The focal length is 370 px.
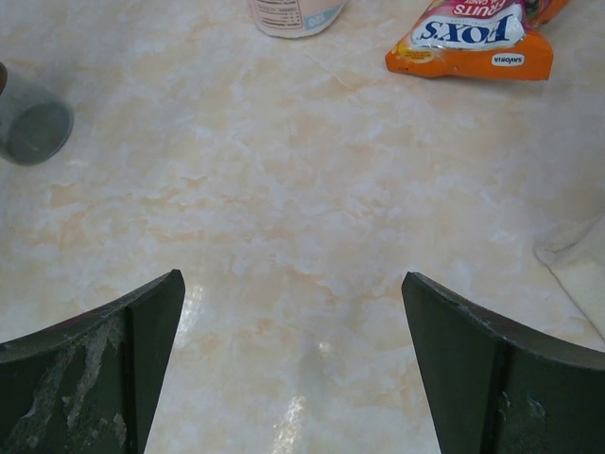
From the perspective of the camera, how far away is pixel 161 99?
40.4 cm

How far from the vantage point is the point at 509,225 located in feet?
0.972

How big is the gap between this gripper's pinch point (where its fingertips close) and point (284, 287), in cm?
16.6

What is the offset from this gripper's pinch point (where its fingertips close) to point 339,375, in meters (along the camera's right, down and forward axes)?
(0.032, 0.091, 0.133)

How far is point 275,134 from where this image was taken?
1.193ft

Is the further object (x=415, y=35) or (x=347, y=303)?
(x=415, y=35)

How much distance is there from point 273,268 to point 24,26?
0.490 meters

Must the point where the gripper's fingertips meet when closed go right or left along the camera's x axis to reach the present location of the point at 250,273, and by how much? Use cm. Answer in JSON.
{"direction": "left", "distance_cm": 4.2}

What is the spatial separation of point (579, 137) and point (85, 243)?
1.508ft

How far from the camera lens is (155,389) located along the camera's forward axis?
0.393 feet

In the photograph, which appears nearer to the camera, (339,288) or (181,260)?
(339,288)

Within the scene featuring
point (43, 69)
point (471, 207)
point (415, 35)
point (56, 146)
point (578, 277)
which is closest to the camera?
point (578, 277)

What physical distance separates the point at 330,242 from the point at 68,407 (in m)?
0.255

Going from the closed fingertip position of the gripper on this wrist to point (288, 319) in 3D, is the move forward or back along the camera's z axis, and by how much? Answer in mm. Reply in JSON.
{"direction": "forward", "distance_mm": 153}

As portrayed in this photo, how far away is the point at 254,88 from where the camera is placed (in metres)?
0.387

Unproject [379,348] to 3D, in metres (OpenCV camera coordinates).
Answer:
(0.059, 0.091, 0.283)

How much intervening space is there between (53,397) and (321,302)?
243 millimetres

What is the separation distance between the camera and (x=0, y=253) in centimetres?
37.5

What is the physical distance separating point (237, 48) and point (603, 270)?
1.294 feet

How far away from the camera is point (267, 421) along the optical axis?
28.0 centimetres

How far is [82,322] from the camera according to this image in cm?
9.2

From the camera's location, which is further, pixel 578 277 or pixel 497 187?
pixel 497 187

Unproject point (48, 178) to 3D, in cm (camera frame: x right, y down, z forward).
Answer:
(-27.4, -5.6, 39.6)

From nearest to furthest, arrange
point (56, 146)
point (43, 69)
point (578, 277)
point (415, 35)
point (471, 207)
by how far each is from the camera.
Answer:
point (578, 277)
point (471, 207)
point (415, 35)
point (56, 146)
point (43, 69)

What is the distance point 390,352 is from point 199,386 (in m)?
0.154

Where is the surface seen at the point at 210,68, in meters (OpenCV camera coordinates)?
(-0.102, -0.178, 0.407)

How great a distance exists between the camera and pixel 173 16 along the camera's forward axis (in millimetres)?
445
